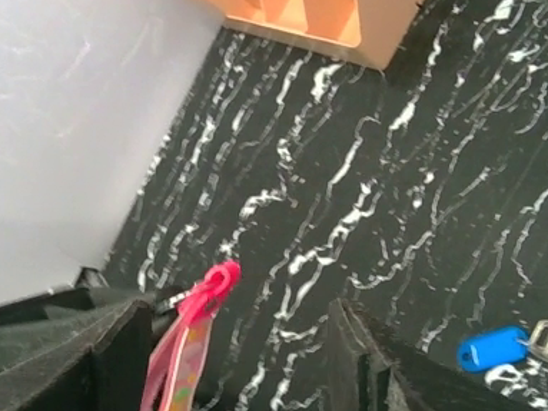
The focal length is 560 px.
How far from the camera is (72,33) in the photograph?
0.712m

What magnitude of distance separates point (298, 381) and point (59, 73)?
1.630 feet

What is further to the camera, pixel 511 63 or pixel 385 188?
pixel 385 188

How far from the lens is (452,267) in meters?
0.404

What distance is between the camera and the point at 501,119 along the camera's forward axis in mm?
418

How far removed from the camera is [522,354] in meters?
0.345

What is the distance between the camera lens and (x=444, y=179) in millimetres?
436

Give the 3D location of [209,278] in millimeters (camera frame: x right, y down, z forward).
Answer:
(-22, 25, 192)

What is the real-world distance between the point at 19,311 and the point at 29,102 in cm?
54.1

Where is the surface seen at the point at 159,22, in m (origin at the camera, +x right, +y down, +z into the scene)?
(-0.152, -0.243, 0.764)

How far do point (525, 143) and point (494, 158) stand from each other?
2.4cm

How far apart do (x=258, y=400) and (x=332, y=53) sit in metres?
0.341

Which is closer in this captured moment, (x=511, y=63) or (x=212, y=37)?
(x=511, y=63)

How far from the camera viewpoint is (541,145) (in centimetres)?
38.9

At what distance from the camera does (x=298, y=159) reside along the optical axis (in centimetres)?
57.0

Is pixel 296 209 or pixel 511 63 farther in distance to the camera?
pixel 296 209

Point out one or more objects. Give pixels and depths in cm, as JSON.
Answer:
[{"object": "table", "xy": [525, 110], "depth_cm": 40.6}, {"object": "blue-headed key", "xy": [490, 348], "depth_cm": 35.8}]

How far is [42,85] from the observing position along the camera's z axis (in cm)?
71.3
